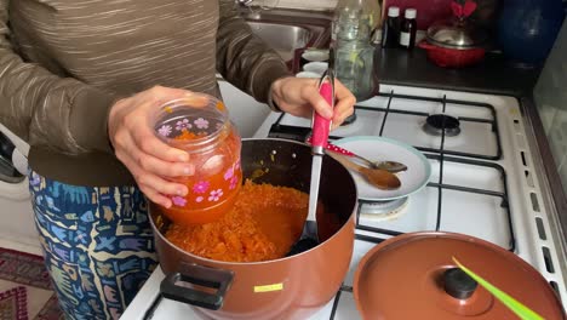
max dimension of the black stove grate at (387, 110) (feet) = 1.3
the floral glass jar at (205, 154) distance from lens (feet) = 3.0
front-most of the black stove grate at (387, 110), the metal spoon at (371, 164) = metal spoon
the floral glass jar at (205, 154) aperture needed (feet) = 0.3
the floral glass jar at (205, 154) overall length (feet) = 0.5
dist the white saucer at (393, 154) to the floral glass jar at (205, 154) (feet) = 1.5
